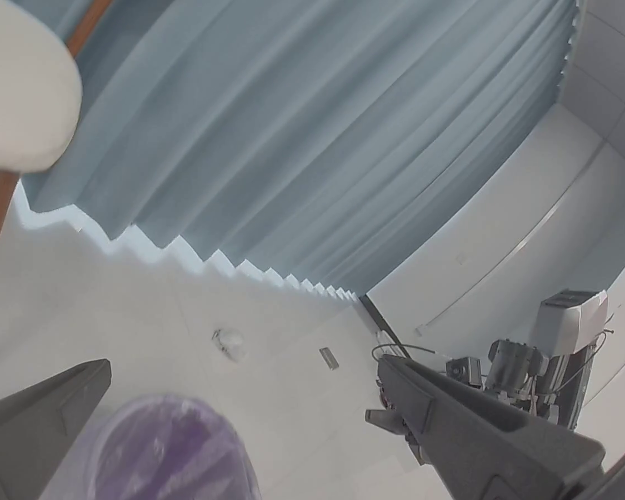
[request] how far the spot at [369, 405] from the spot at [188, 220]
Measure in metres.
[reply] 1.294 m
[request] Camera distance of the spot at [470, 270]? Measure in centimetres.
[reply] 261.3 cm
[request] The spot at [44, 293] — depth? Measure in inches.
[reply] 16.7 in
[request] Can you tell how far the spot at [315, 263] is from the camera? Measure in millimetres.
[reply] 1676 mm
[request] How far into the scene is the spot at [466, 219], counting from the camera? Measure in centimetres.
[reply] 265.1 cm
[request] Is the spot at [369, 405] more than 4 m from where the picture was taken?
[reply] No
